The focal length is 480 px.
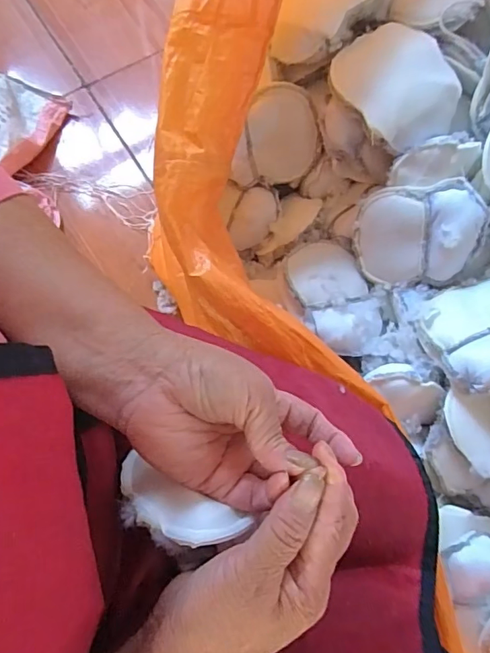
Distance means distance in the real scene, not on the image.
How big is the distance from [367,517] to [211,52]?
0.508m

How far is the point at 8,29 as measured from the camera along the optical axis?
1.039 metres

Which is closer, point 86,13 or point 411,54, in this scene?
point 411,54

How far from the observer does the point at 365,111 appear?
2.173 feet

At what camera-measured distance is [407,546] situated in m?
0.415

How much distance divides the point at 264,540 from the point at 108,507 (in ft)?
0.447

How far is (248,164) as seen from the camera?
777 mm

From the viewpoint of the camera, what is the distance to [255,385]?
264mm

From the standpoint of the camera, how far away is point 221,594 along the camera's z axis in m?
0.232

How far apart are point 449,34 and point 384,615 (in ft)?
2.330

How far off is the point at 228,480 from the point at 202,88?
1.480 ft

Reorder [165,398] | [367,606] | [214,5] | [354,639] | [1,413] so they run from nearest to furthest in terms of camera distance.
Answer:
[1,413] < [165,398] < [354,639] < [367,606] < [214,5]

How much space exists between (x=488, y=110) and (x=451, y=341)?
1.035 ft

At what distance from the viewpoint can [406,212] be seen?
0.652m

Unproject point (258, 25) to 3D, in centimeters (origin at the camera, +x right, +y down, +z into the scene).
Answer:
(1.6, -34.3, 56.1)

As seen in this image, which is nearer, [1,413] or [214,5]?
[1,413]

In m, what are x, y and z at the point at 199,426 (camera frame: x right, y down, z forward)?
(-0.025, 0.056, 0.269)

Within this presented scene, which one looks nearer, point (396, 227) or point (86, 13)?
point (396, 227)

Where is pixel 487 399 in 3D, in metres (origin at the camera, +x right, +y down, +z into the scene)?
(0.297, 0.089, 0.581)

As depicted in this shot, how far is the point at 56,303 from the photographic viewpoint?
0.270 metres

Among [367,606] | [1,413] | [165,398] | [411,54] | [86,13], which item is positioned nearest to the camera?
[1,413]

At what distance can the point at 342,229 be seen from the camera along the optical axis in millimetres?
752

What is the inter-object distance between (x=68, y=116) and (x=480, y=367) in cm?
87.1
